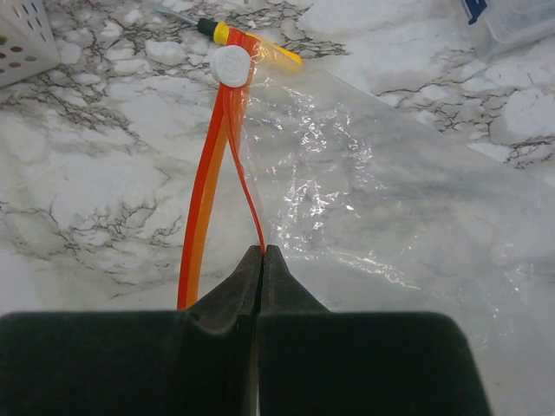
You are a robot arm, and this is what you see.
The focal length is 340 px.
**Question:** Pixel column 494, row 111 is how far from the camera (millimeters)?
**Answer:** 292 mm

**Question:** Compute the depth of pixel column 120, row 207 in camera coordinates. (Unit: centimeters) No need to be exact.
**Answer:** 29 cm

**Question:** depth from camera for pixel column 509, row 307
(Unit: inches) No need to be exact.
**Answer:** 11 in

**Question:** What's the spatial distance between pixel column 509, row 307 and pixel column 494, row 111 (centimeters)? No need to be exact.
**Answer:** 17 cm

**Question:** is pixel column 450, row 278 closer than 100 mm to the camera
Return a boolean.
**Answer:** false

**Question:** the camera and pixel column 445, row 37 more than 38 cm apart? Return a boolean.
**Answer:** false

